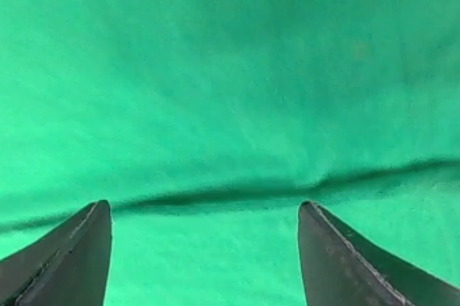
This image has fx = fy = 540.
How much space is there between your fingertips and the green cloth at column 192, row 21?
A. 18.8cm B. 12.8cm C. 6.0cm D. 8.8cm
C.
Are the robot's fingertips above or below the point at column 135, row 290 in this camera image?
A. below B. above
B.
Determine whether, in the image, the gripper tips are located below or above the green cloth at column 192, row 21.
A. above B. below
B.
